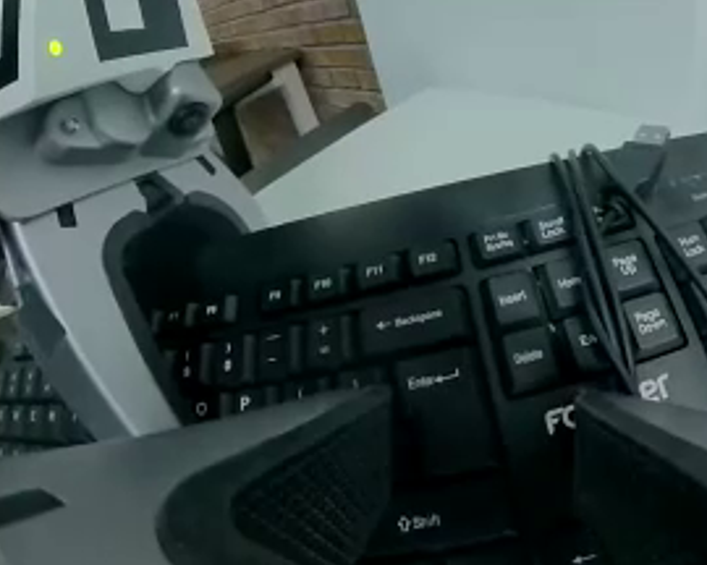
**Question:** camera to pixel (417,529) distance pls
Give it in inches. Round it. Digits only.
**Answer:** 4

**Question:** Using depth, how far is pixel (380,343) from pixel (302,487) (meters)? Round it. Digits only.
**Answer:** 0.06

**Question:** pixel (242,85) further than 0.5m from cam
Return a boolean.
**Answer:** true

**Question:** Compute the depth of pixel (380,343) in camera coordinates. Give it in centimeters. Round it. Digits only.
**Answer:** 14

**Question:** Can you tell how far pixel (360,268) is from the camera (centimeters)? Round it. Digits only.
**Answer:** 15

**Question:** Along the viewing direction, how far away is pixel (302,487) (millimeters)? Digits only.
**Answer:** 80

